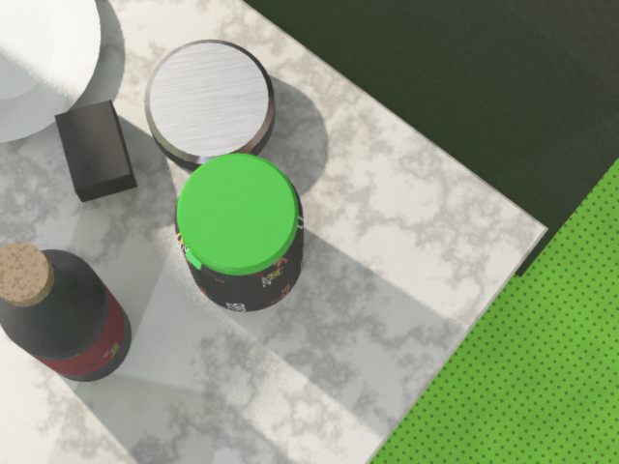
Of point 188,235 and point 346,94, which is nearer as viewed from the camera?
point 188,235

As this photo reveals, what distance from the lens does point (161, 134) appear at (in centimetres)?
94.8

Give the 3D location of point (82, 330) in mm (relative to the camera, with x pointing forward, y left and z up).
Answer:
(808, 125, -54)

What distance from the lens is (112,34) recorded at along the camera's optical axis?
39.33 inches

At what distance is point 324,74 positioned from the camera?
39.12 inches

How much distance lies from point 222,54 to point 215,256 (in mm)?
184

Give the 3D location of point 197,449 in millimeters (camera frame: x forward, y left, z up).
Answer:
(941, 72, -140)

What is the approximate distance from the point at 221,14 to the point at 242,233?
227 millimetres

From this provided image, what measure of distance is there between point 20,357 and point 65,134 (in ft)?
0.483

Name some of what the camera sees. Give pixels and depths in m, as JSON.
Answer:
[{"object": "block", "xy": [96, 151], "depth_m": 0.947}, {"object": "can", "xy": [209, 102], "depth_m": 0.953}]

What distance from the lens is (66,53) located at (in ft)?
3.236

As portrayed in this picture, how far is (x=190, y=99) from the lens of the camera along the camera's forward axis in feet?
3.127

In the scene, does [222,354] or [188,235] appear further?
[222,354]

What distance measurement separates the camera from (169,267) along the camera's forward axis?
966 mm

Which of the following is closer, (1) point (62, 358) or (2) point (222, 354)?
(1) point (62, 358)

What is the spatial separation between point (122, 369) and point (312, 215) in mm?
161

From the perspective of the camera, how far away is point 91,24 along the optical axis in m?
0.984

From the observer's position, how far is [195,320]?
0.958 meters
